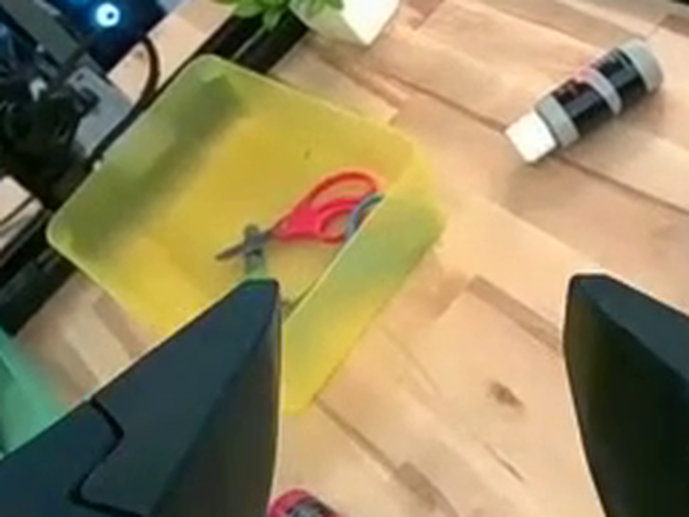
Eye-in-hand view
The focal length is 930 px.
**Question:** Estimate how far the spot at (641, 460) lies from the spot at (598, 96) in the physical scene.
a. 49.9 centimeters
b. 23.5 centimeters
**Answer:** a

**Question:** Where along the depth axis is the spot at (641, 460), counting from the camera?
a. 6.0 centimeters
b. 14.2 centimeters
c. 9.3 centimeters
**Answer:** c

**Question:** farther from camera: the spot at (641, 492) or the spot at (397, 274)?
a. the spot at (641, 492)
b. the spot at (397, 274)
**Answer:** b

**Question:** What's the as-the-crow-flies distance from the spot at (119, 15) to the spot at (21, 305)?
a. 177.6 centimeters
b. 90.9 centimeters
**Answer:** a

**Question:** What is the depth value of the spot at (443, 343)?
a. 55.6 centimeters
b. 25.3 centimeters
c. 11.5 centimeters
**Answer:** a

